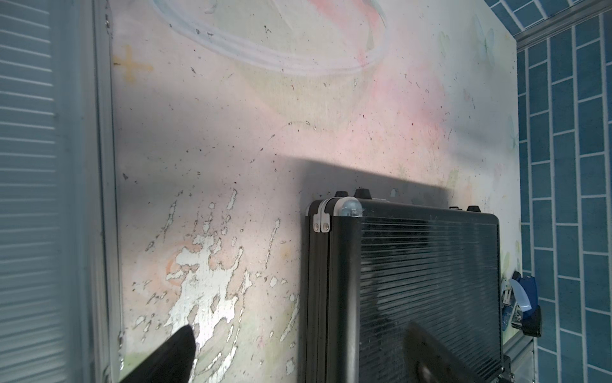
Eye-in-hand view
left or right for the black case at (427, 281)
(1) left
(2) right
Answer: 2
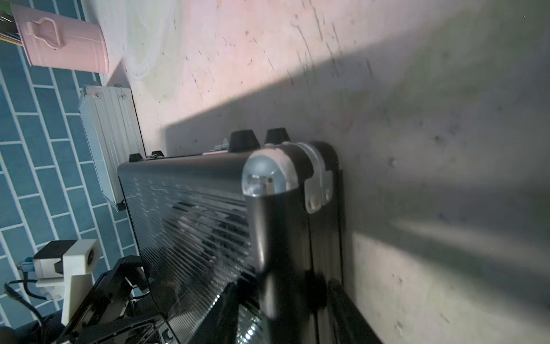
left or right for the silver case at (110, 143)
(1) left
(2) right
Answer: 1
